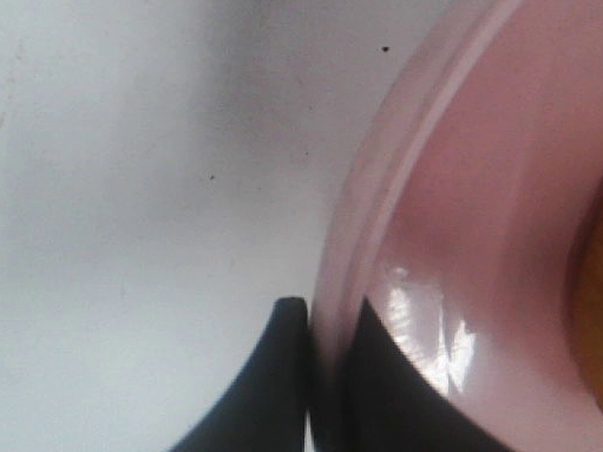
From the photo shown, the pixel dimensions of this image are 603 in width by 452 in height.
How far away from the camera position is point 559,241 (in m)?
0.141

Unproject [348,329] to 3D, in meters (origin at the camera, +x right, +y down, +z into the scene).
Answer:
(0.008, 0.018, 0.102)

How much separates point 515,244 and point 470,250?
0.012 meters

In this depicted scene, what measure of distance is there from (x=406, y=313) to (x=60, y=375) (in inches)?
3.80

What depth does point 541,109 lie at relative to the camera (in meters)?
0.126

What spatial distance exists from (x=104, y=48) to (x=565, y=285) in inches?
4.91

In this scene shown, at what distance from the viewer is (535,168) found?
13.2cm

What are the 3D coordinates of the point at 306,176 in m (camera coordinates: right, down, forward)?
(0.001, -0.014, 0.168)

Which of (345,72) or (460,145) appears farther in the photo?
(345,72)

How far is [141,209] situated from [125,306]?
0.028 meters

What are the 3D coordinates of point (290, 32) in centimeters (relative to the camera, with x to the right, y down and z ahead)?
(-0.3, -5.1, 15.2)

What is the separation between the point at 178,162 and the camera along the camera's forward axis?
0.506 feet

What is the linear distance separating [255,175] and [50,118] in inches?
2.09

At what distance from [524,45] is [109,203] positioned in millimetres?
105

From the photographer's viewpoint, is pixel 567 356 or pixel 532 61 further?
pixel 567 356

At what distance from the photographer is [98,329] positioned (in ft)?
0.535

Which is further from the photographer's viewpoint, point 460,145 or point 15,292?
point 15,292

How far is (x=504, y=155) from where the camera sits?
0.418 ft

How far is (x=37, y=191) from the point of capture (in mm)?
144

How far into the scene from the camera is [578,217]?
0.141m

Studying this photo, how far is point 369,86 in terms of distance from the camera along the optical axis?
0.164 meters
